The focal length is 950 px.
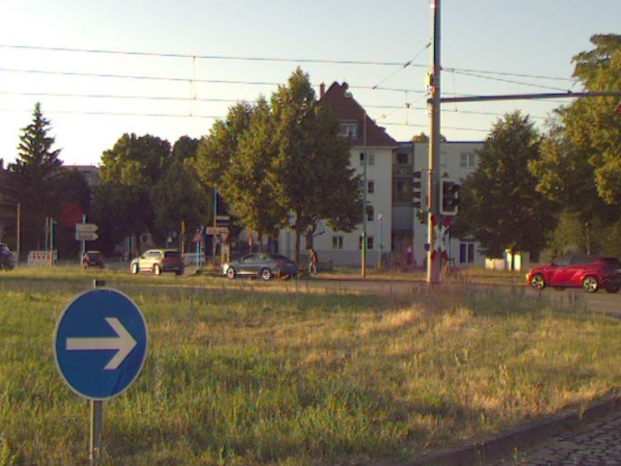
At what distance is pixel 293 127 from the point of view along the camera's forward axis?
57.1 metres

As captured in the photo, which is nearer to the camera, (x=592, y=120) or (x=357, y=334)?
(x=357, y=334)

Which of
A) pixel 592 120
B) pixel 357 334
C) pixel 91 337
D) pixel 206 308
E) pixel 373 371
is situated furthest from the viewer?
pixel 592 120

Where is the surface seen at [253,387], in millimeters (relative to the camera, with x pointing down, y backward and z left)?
(1151, -7371, 460)

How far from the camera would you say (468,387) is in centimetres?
806

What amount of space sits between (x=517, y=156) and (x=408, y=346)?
51.9 m

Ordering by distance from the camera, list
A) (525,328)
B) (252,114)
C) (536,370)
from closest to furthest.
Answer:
(536,370)
(525,328)
(252,114)

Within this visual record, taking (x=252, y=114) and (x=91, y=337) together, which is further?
(x=252, y=114)

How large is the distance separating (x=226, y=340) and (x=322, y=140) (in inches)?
1858

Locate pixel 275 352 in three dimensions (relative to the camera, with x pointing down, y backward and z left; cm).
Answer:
(118, -979, 38)

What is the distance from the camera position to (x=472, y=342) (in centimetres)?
1192

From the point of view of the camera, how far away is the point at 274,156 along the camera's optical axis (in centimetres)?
5613

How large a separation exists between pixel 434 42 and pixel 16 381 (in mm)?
21415

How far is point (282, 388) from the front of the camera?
7.34 m

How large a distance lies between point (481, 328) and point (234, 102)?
190 ft

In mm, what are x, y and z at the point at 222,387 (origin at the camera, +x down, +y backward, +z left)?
(1179, -7530, 711)

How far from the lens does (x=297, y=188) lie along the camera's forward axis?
59.8 m

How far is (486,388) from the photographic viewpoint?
8.12 meters

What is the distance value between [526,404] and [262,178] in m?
50.8

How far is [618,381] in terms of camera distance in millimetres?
8901

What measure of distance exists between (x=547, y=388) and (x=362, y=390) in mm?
1745

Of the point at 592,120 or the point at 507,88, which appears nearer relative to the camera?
the point at 507,88

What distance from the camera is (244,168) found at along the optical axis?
57.4 metres
